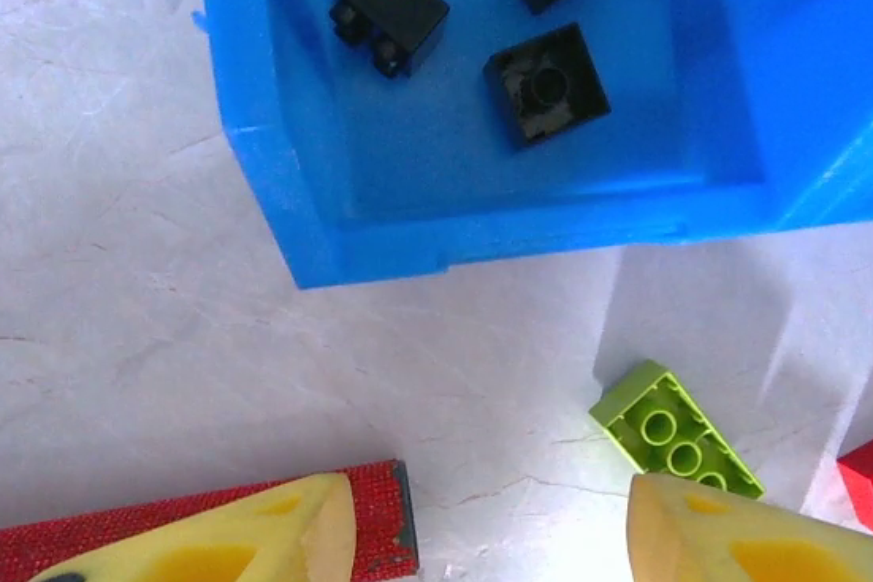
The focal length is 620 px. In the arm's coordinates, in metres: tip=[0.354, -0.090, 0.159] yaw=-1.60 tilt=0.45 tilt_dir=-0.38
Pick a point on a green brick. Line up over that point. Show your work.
Green brick: at (647, 413)
Where the gripper would land: (424, 355)
Gap right in the picture ≈ 0.078 m
Gap up in the picture ≈ -0.020 m
Picture right, in the arm's axes = (cos(yaw), sin(yaw)) = (cos(-1.60), sin(-1.60)) = (-0.029, -1.000)
Picture up, in the arm's axes = (-sin(yaw), cos(yaw)) = (1.000, -0.029)
Move = gap right × picture right + gap up × picture up = 0.078 × (-0.029, -1.000) + (-0.020) × (1.000, -0.029) = (-0.022, -0.077) m
New position = tip + move = (0.354, -0.090) + (-0.022, -0.077) = (0.332, -0.167) m
Length of the move = √((-0.022)² + (-0.077)²) = 0.080 m
Already lined up (within 0.02 m)? 0.080 ≥ 0.02, so no
